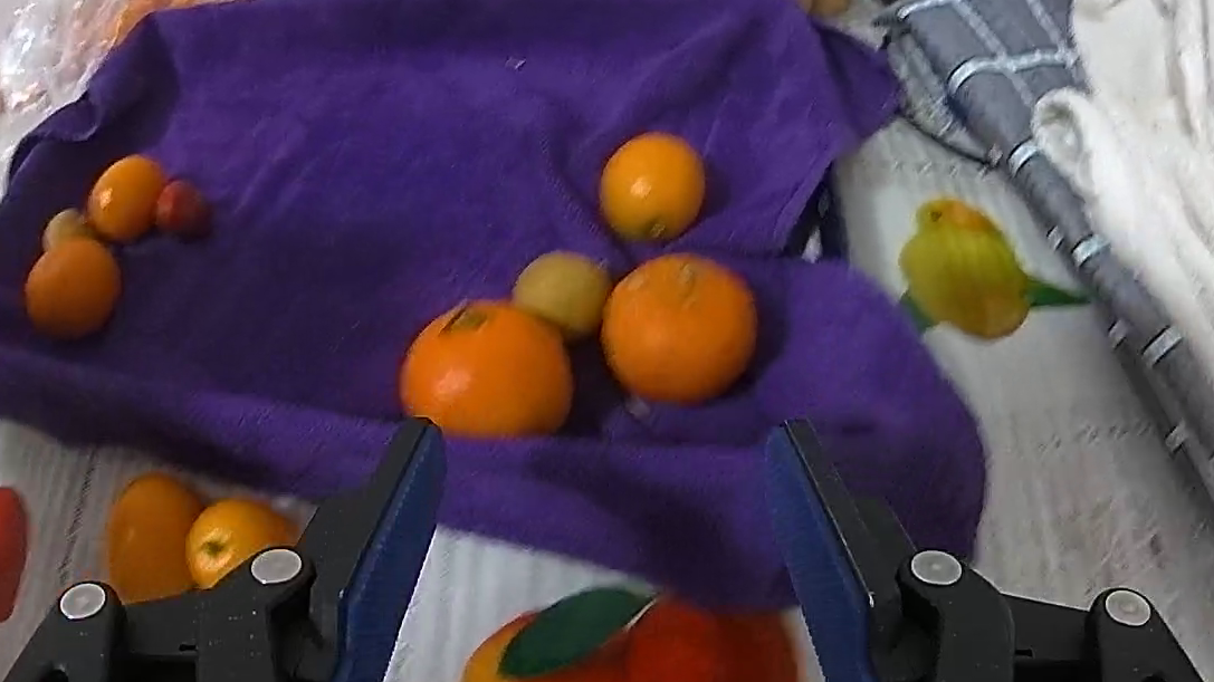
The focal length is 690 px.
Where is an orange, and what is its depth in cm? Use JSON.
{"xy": [681, 326], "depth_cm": 17.3}
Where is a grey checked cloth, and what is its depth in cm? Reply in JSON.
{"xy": [985, 44], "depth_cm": 24.1}
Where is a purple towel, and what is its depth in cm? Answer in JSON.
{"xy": [390, 150], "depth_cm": 25.9}
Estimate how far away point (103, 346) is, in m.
0.201
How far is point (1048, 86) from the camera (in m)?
0.229
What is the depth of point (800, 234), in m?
0.212
